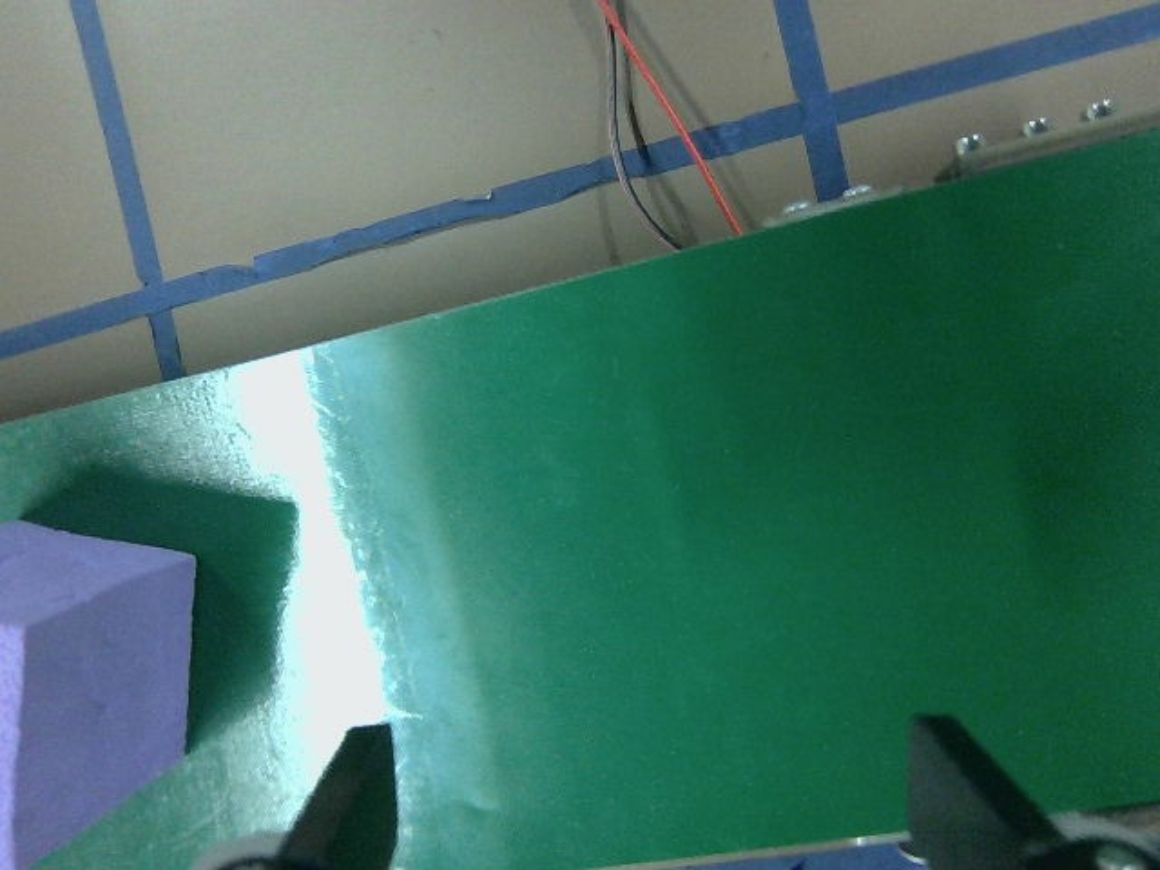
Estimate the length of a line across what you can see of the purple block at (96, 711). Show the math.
True size ~ 7.2 cm
Endpoints: (96, 539), (96, 820)
Size in the image = 820 - 539 = 281 px
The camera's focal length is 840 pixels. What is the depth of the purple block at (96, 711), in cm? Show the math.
Depth = focal length * true size / size in the image = 840 * 7.2 / 281 = 21.5 cm
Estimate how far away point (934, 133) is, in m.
0.25
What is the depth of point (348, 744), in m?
0.14
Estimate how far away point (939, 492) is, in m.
0.19
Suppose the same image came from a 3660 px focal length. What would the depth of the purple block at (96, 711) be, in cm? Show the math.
Depth = focal length * true size / size in the image = 3660 * 7.2 / 281 = 93.8 cm
